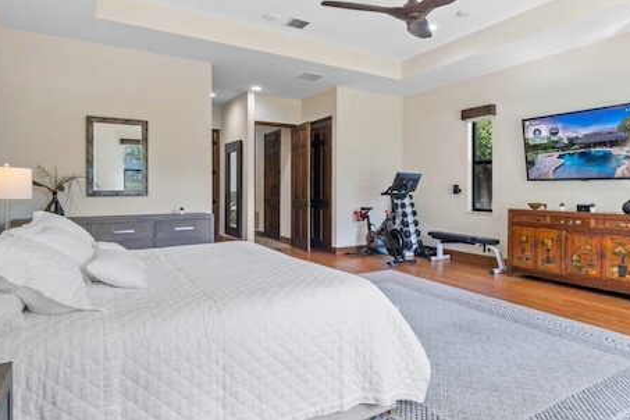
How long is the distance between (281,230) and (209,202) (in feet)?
10.4

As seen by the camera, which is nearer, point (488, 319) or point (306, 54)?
point (488, 319)

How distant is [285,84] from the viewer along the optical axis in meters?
6.33

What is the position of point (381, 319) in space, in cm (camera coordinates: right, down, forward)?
(33, 53, 192)

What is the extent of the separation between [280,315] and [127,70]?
4.20 m

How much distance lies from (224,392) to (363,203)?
561 cm

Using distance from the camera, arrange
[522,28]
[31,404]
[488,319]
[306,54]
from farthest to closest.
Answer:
[306,54]
[522,28]
[488,319]
[31,404]

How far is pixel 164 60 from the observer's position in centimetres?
484

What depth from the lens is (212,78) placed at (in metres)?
5.63

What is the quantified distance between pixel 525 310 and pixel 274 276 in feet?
8.63

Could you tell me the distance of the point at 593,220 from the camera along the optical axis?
420cm

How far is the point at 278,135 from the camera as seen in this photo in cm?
825

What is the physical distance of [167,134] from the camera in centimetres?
490

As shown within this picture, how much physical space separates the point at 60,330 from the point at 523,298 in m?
4.09

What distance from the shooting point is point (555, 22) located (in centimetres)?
393

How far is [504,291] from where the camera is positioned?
432 centimetres

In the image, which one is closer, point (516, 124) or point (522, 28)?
point (522, 28)

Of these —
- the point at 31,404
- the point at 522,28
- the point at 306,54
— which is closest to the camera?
the point at 31,404

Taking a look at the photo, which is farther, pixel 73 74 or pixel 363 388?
pixel 73 74

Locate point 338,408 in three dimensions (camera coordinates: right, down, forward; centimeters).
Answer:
(11, 88, 178)

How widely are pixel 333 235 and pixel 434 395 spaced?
15.1 feet

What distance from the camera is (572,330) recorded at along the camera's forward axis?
309 centimetres

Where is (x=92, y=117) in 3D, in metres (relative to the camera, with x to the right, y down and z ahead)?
(-2.53, -1.06, 4.49)
